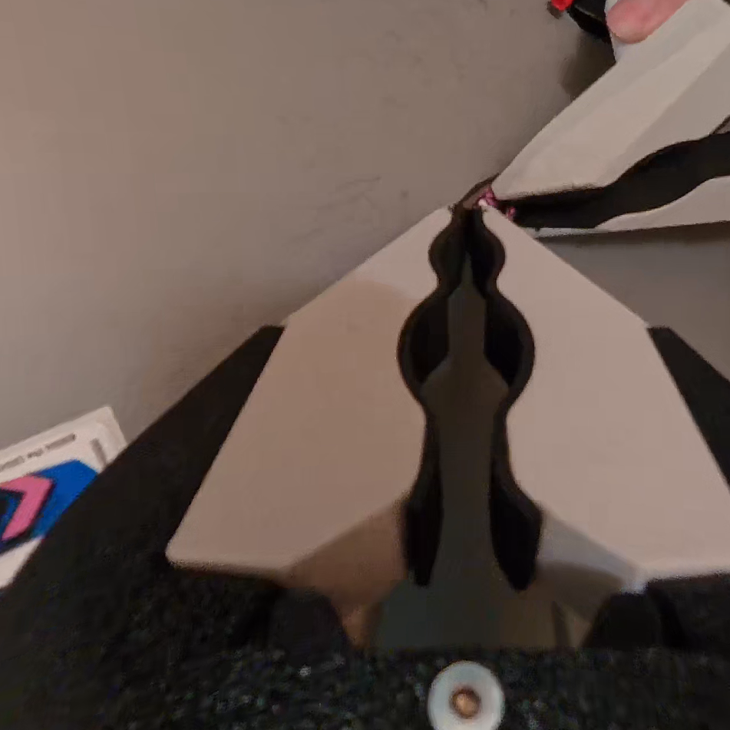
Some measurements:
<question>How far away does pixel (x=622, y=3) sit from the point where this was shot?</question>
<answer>0.128 meters</answer>
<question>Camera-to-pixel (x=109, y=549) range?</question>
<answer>0.074 meters</answer>
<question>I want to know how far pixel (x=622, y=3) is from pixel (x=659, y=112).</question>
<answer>0.034 meters</answer>
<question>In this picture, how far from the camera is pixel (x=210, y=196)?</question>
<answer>0.130 meters</answer>
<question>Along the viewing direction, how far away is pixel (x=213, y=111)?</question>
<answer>0.129 meters</answer>
